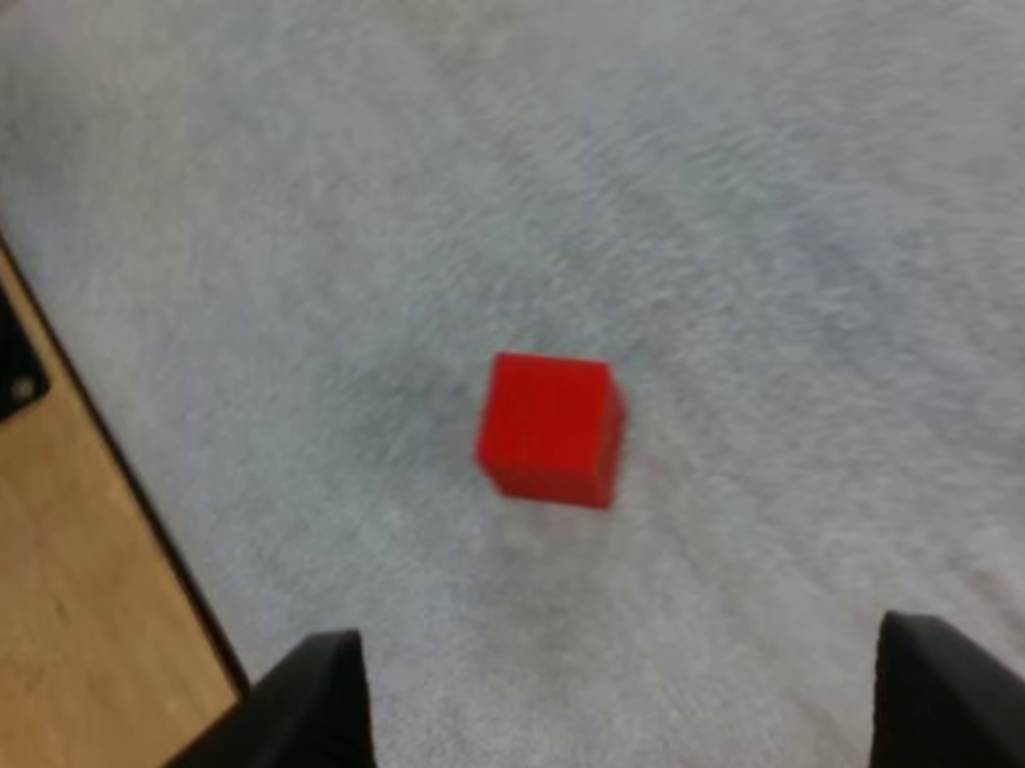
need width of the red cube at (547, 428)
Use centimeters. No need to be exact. roughly 5 cm
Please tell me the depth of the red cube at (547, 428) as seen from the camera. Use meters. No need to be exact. 0.36 m or so.
